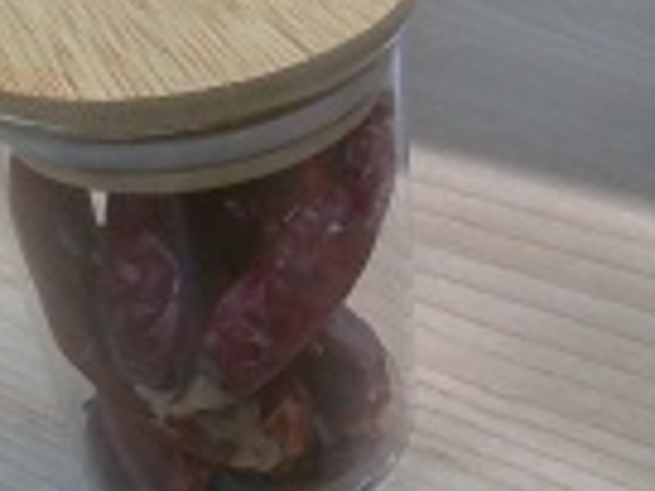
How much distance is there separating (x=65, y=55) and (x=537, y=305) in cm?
13.1

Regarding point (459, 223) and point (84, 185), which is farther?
point (459, 223)

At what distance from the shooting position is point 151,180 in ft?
0.472

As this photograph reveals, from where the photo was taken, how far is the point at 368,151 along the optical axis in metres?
0.156

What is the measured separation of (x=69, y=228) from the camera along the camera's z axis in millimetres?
152

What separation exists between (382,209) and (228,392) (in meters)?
0.038

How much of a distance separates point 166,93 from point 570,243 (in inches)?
5.73

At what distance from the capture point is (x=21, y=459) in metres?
0.212

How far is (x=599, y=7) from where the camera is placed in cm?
36.1

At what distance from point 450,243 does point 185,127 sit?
0.132m

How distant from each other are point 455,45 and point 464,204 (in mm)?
92

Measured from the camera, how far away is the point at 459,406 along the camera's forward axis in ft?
0.700

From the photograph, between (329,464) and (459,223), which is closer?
(329,464)

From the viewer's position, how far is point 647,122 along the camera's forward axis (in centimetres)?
29.7

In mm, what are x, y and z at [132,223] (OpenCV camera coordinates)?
(-28, -3, 149)

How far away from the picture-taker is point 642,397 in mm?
211

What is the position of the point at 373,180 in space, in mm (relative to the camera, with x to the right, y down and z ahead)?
(7, -10, 161)

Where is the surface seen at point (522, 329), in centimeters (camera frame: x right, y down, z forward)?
(4.3, 1.9, 23.1)

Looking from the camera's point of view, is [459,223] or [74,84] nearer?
[74,84]

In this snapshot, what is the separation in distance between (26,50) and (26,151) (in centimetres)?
1.4

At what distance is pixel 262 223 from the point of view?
151mm
